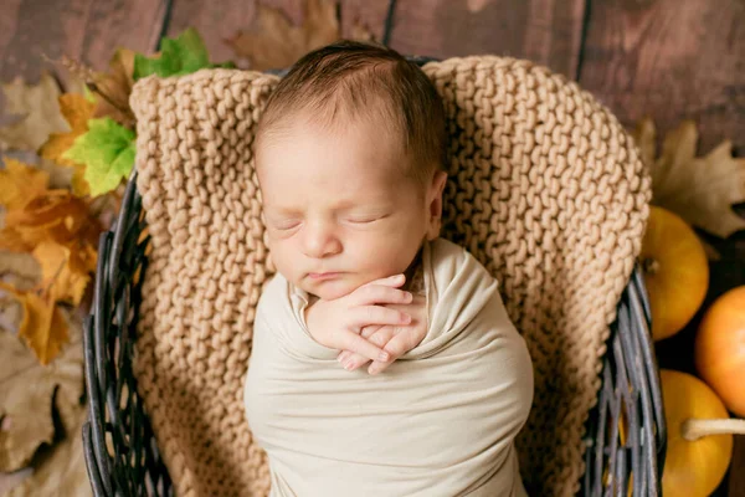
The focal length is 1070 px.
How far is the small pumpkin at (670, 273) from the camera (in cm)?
61.4
